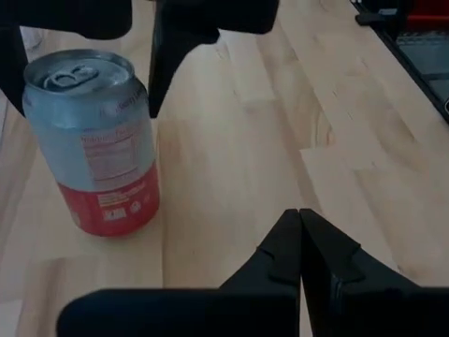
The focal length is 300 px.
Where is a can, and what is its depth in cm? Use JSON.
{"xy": [84, 93], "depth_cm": 15.7}
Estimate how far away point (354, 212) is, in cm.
27.8
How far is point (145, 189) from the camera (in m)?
0.218
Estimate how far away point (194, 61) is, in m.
0.392
